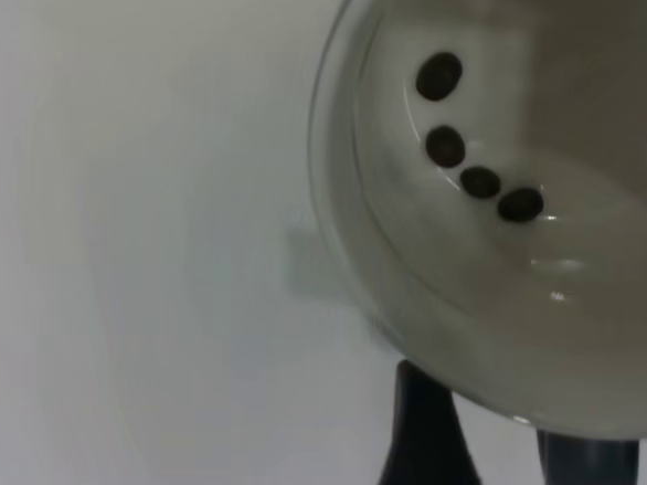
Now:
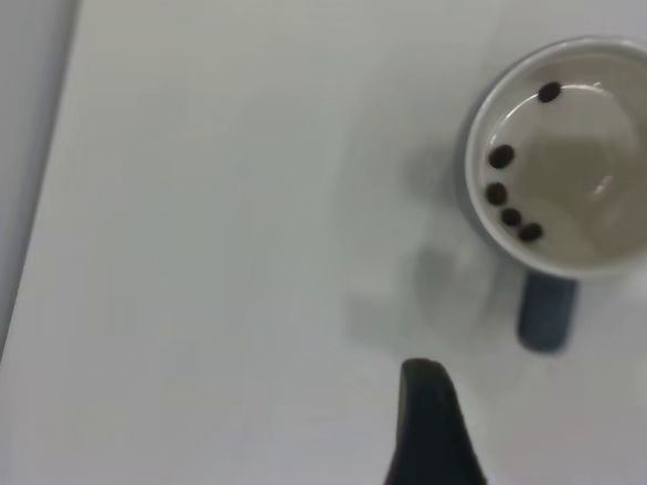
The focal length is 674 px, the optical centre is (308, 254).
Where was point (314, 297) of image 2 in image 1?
[262, 118]
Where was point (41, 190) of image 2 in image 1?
out of view
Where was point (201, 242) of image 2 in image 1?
[48, 90]
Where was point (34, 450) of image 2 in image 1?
out of view
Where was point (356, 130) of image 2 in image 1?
out of view
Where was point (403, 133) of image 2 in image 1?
out of view
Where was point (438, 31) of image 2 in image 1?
out of view
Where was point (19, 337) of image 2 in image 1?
out of view
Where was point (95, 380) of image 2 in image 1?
[3, 353]
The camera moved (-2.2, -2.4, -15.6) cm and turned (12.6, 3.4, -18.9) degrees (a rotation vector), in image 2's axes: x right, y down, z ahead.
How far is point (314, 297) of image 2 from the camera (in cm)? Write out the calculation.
In image 1: (262, 118)
Lens distortion: small
Without the rotation = (262, 118) rotated by (-12.6, -3.4, 18.9) degrees = (245, 251)
Shift in x = 245 − 314 = -69 px
Pixels from centre = 245 − 308 = -63 px
Depth = (focal length × move right − pixels from centre × move ahead) ÷ shift = (674 × (-2.2) − (-63) × (-15.6)) ÷ (-69) = (-1482.8 − 982.8) ÷ (-69) = -2465.6 ÷ (-69) = 35.7 cm
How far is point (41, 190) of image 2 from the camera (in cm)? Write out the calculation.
In image 1: out of view, so can't triangulate
Depth by eye ≈ 40.4 cm
